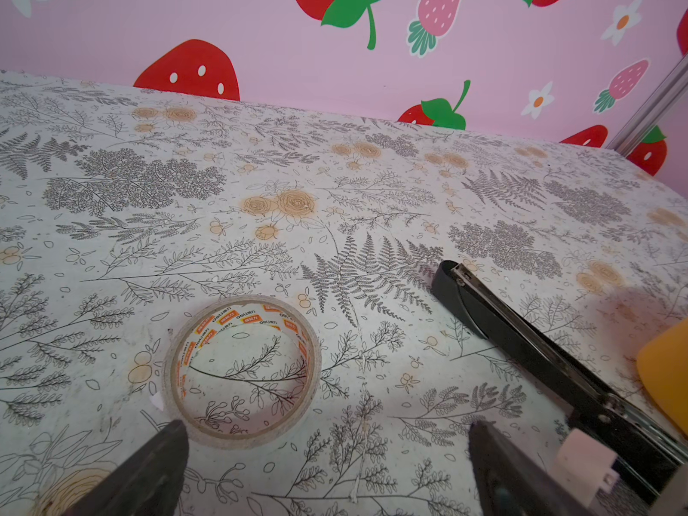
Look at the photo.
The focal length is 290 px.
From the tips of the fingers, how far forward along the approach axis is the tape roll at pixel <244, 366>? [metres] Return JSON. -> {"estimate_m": 0.086}
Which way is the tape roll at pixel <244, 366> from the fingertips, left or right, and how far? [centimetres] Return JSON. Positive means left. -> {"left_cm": 5.7}
